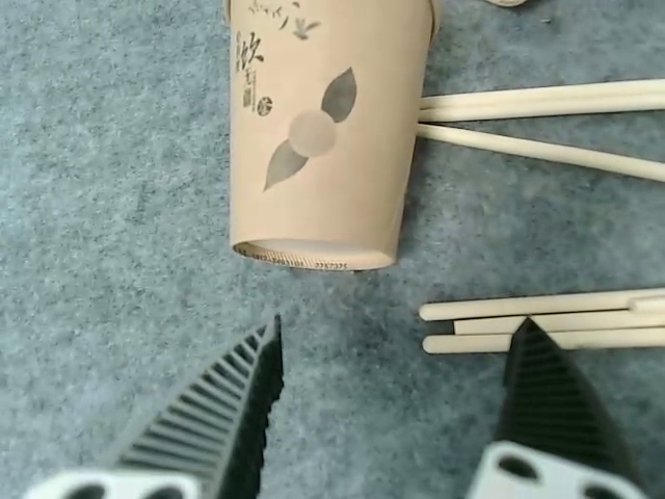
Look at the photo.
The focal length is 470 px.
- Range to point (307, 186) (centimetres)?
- 11.9 cm
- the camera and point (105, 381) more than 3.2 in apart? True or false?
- true
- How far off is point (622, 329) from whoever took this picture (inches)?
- 5.2 in
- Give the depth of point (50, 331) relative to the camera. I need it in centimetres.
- 17.0 cm
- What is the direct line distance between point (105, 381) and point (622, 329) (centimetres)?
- 16.2 cm
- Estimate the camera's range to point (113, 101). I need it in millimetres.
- 195 mm
